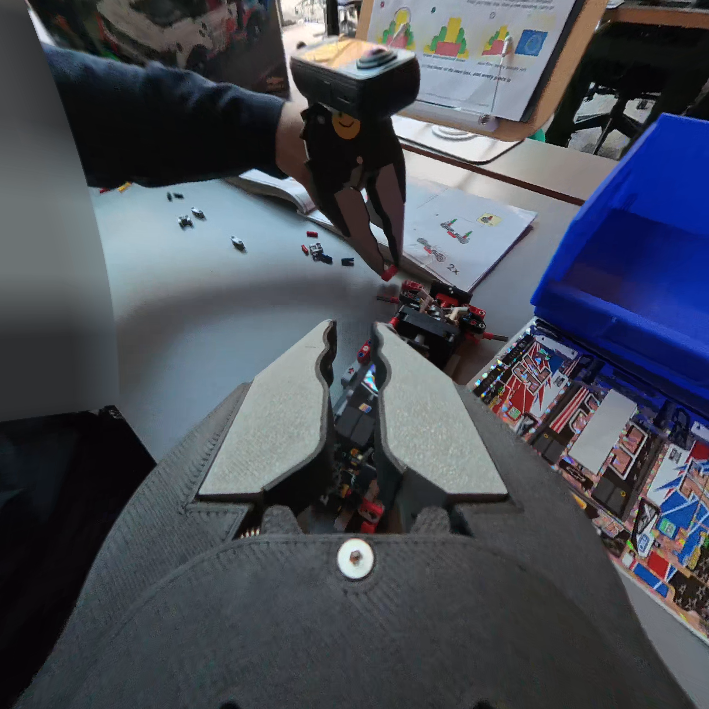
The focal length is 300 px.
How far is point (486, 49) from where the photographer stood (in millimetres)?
409

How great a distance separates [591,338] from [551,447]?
4.82 inches

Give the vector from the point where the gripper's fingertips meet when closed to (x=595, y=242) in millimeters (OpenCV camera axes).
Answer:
(304, -127, 221)

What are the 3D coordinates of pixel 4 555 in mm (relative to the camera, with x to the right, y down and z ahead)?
(-259, 149, 220)

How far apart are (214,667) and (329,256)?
376 millimetres

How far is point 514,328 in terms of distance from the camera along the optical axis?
30.3 cm

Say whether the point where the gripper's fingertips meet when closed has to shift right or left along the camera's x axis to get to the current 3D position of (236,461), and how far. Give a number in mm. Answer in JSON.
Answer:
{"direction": "left", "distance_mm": 28}

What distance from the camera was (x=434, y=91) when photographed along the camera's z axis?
450mm

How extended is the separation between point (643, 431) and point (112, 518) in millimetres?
473

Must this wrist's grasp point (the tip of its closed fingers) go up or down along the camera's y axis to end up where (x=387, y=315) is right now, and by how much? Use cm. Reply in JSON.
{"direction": "up", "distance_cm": 2.7}

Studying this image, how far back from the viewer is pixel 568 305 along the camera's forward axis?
26.3 cm

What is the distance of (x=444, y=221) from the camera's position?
0.402 metres

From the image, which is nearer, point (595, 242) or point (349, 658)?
point (349, 658)

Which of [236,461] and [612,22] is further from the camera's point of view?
[612,22]

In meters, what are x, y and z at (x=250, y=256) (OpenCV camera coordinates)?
(-0.133, -0.125, 0.380)

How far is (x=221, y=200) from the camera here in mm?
460

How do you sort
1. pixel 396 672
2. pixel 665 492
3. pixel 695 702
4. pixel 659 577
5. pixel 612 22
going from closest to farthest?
pixel 396 672
pixel 695 702
pixel 659 577
pixel 665 492
pixel 612 22

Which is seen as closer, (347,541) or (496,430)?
(347,541)

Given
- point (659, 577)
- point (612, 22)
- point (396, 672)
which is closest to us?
point (396, 672)

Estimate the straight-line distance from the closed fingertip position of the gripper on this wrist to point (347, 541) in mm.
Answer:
111

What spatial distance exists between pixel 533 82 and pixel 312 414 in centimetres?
54.7

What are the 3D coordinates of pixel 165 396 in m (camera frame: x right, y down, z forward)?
(-0.171, 0.038, 0.269)

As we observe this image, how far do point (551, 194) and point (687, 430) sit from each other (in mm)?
364

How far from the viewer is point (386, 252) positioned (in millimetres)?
360

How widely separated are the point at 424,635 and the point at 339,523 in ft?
0.543

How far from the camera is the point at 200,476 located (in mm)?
67

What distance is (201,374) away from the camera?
281 millimetres
